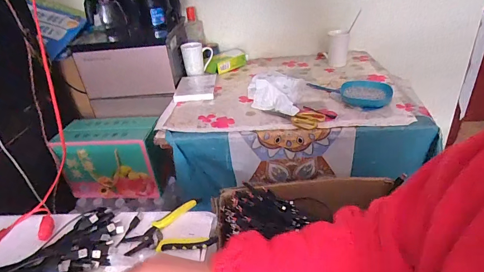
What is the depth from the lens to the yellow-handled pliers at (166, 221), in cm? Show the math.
Edge pixels: (120, 242), (196, 199)
True size across the line of sight: about 15.4 cm
Apparent size = sqrt((196 - 120)^2 + (242 - 199)^2) = 87 px
Focal length: about 310 px
Depth = focal length * true size / apparent size = 310 * 15.4 / 87 = 54.9 cm
